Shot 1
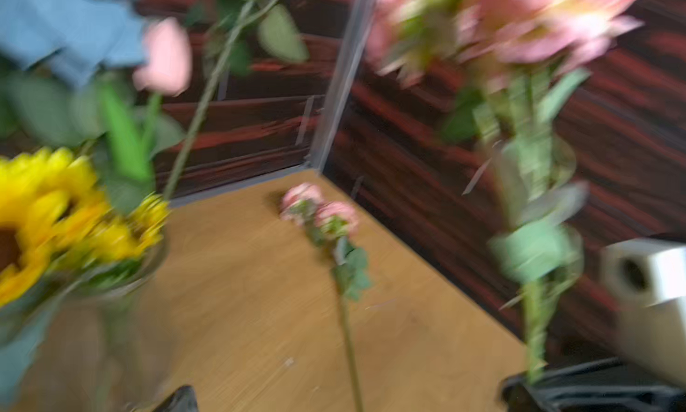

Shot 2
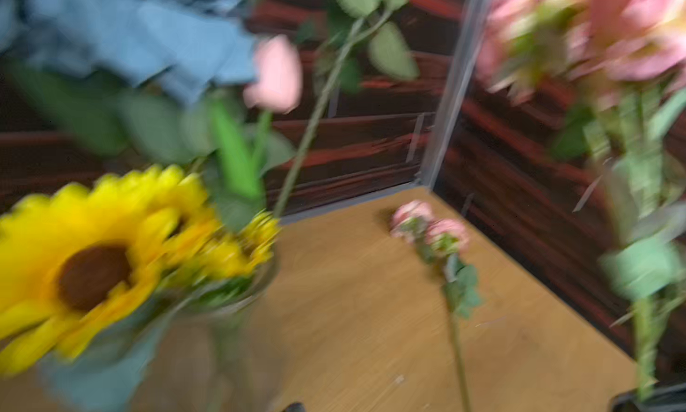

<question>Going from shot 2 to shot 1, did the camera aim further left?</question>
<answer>No.</answer>
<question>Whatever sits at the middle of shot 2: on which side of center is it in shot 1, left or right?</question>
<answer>Left.</answer>
